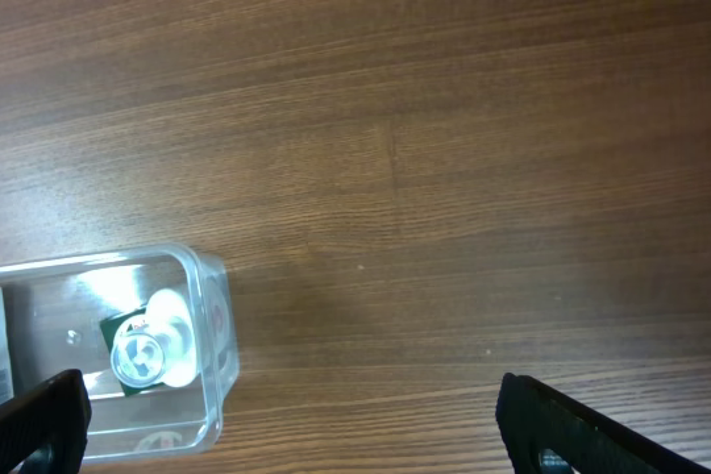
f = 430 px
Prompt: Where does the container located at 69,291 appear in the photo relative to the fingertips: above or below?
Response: In the photo, the container located at 69,291 is above the fingertips.

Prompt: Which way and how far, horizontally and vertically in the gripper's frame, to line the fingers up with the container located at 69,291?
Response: To center the container located at 69,291 on the tool axis, the gripper moves 20.9cm to the left and 13.0cm down.

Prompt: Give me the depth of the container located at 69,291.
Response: The container located at 69,291 appears at a camera distance of 37.5cm.

